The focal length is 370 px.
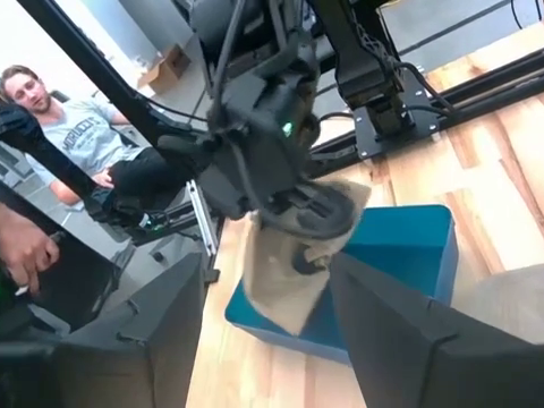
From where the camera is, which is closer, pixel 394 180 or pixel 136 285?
pixel 394 180

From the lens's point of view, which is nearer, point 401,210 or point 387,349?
point 387,349

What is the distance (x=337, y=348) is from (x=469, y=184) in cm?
29.2

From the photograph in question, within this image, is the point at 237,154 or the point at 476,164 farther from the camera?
the point at 476,164

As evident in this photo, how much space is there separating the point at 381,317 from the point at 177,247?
2413 millimetres

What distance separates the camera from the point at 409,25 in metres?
2.776

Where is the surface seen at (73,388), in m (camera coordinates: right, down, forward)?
(-0.019, 0.018, 0.034)

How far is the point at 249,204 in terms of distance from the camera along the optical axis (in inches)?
12.57

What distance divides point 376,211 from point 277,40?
0.894 feet

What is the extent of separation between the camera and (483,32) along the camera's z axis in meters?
2.296

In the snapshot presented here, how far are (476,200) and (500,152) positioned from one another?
8.6 centimetres

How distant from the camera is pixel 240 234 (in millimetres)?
705

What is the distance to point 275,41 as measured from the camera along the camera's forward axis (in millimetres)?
267

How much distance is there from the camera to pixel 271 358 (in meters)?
0.486

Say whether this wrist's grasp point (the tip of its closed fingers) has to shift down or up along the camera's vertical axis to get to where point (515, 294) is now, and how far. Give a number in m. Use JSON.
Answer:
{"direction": "down", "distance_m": 0.062}

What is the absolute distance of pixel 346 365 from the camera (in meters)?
0.428

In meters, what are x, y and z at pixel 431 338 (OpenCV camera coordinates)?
(0.026, 0.023, 0.064)

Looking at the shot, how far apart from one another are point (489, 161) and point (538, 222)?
11.9 cm

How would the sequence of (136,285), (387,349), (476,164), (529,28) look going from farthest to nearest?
(136,285)
(529,28)
(476,164)
(387,349)

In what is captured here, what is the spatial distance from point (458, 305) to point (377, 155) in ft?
0.993

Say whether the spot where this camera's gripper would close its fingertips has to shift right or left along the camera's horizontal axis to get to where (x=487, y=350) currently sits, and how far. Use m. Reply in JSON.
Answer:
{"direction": "right", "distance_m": 0.034}

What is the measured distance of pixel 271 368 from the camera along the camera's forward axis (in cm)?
47.5

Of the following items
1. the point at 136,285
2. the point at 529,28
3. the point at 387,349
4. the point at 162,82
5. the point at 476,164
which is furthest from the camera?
the point at 162,82

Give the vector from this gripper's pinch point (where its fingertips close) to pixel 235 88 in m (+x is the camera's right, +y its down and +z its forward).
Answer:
(-0.024, -0.095, 0.132)

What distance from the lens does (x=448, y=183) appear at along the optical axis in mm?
533

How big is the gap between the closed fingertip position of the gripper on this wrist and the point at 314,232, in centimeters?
15.8

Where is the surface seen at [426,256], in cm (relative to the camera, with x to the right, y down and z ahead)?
(18.8, 6.5, 46.9)
